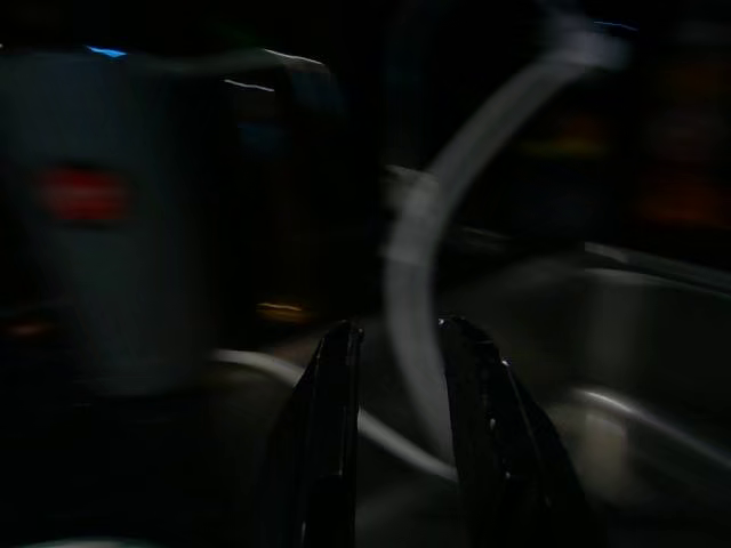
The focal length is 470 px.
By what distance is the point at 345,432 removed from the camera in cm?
7.2

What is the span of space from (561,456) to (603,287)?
1.889 ft

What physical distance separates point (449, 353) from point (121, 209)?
11.50 inches

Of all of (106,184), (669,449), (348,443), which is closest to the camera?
(348,443)

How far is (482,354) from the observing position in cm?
8.5

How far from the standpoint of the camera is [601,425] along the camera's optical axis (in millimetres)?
584

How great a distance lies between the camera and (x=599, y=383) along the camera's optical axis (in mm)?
601

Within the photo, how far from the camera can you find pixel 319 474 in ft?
0.209

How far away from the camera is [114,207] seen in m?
0.313

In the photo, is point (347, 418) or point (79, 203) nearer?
point (347, 418)

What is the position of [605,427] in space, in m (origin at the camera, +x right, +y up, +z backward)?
(0.304, -0.202, -0.586)

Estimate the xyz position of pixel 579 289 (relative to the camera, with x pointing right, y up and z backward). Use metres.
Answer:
(0.265, -0.024, -0.577)

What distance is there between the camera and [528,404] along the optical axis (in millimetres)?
75

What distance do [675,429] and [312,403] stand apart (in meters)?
0.625

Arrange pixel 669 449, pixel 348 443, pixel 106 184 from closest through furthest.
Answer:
1. pixel 348 443
2. pixel 106 184
3. pixel 669 449

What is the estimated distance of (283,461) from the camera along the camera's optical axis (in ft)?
0.221

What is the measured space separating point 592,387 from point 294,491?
0.634 m

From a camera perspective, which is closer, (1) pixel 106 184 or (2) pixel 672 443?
(1) pixel 106 184

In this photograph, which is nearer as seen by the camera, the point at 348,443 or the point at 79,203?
the point at 348,443

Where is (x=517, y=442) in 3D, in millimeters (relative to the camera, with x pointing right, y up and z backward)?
(23, -26, -69)

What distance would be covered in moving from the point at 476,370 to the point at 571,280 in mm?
543

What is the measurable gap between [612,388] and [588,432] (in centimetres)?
6.7

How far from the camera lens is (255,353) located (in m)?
0.426
